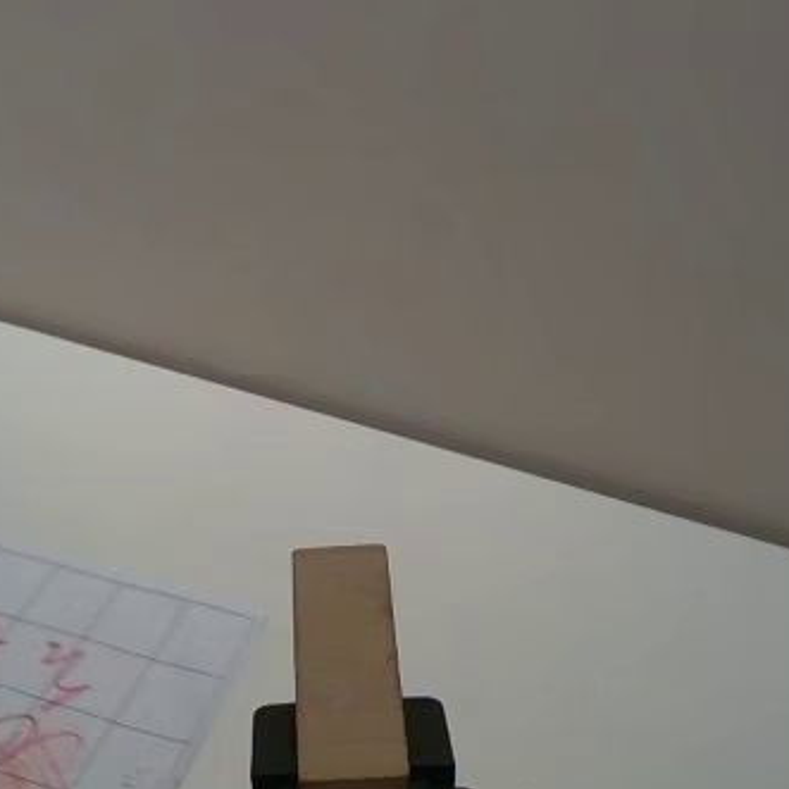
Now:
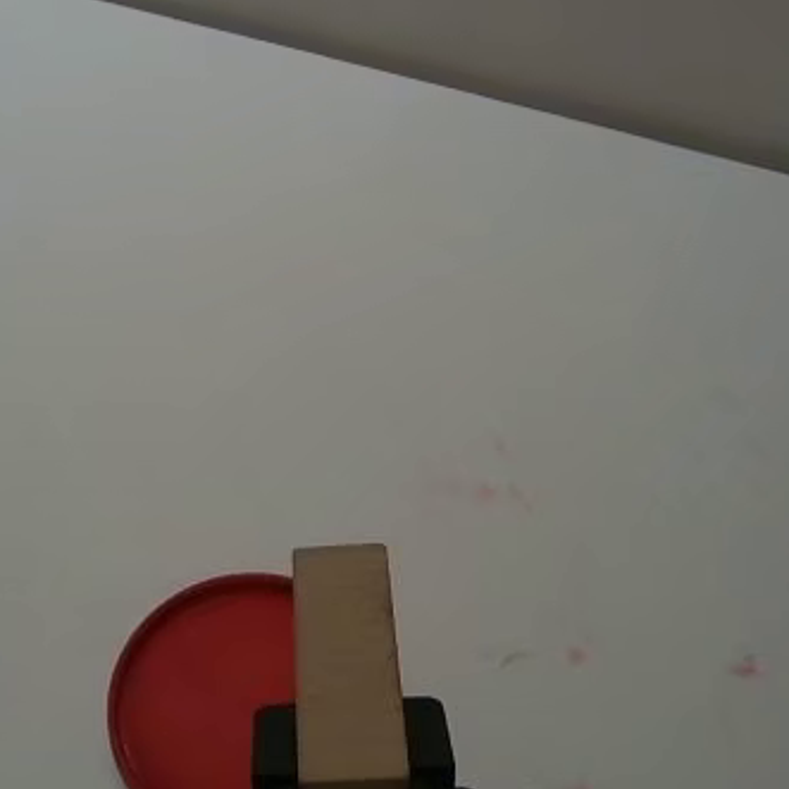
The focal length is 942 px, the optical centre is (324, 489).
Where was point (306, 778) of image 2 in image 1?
on the gripper
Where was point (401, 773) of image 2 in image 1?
on the gripper
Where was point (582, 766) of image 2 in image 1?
out of view
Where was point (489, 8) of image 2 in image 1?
[707, 454]
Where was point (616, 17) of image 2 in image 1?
out of view
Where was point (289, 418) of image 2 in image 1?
out of view
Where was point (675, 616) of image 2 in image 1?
out of view
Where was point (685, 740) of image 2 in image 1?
out of view
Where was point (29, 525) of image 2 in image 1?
out of view
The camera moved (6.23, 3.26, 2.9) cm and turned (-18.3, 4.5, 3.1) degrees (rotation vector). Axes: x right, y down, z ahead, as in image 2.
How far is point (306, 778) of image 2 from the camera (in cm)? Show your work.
Match in image 1: it moves with the camera, so can't triangulate
Depth by eye ≈ 15.7 cm
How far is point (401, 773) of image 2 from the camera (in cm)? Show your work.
Match in image 1: it moves with the camera, so can't triangulate
Depth by eye ≈ 15.6 cm
